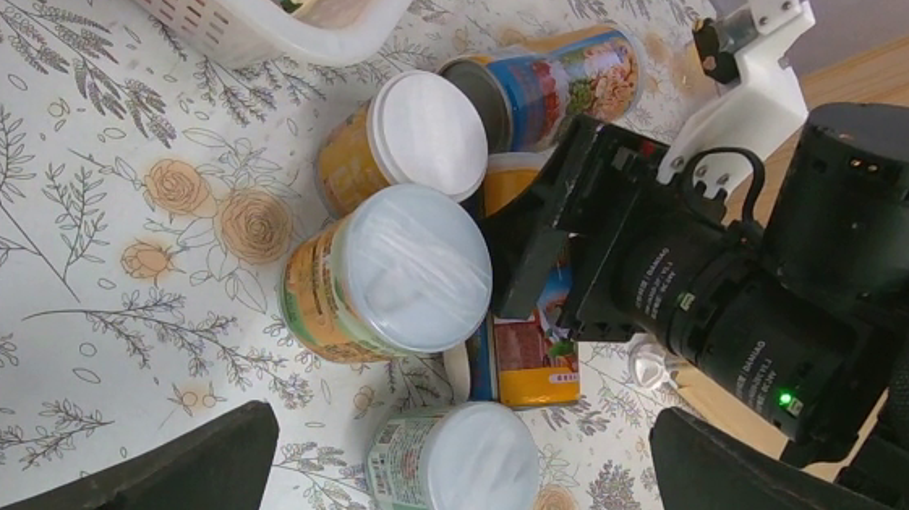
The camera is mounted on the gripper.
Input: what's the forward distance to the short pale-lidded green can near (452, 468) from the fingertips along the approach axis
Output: approximately 2.5 inches
